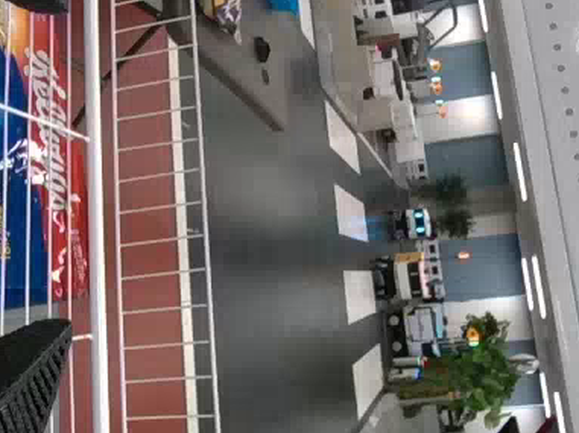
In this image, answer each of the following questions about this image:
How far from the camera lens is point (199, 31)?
123.0cm

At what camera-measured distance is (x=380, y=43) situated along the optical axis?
7421mm

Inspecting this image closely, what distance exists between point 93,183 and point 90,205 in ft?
0.06

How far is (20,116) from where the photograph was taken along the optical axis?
45.2cm

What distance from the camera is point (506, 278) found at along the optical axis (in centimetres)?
760.7

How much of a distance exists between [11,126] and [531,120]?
377mm

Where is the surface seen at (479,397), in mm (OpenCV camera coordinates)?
(2195, 2087, 7033)

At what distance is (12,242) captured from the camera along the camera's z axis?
0.45 meters

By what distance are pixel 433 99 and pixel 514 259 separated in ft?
7.60

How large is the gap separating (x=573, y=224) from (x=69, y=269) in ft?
1.24

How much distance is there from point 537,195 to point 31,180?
370 millimetres

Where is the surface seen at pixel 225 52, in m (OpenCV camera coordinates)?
(-0.148, -0.383, 1.371)

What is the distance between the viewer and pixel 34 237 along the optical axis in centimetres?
46.2

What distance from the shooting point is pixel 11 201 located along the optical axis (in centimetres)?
44.9

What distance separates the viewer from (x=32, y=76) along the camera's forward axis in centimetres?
46.2

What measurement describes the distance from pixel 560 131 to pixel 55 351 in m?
0.36

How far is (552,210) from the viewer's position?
1.312 ft

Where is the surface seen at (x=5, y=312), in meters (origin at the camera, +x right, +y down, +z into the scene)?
(-0.209, 0.070, 0.454)
